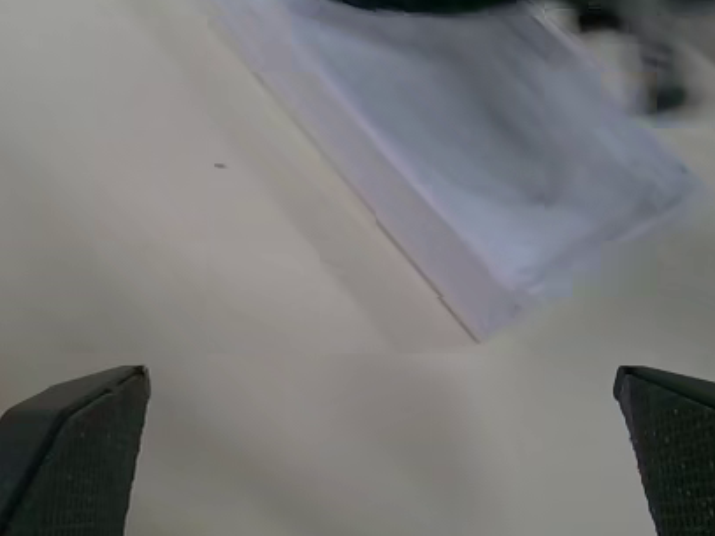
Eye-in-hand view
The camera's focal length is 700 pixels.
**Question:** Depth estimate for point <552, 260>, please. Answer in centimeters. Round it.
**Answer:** around 21 cm

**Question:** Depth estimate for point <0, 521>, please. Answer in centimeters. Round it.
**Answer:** around 6 cm

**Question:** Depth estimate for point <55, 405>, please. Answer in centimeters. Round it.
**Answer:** around 8 cm

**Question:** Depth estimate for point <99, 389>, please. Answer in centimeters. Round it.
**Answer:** around 8 cm

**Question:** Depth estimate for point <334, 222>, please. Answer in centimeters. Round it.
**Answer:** around 20 cm

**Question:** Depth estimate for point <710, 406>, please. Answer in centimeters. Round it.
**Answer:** around 8 cm

